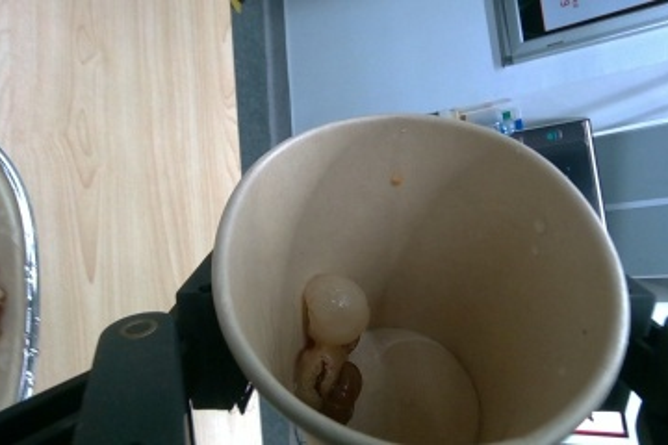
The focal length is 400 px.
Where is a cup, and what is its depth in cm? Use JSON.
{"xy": [485, 230], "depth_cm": 10.3}
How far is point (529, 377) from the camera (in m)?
0.09
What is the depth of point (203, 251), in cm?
41.0
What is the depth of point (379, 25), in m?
1.53
